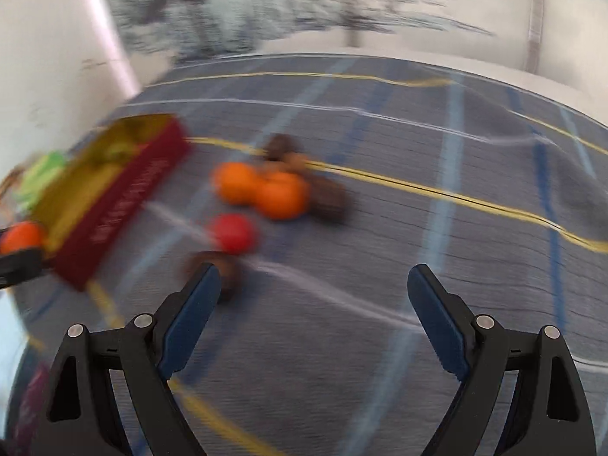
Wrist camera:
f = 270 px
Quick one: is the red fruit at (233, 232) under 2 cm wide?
No

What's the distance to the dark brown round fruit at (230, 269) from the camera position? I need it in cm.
16.6

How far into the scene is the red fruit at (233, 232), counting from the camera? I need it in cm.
17.9

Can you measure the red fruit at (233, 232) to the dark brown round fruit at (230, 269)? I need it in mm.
27

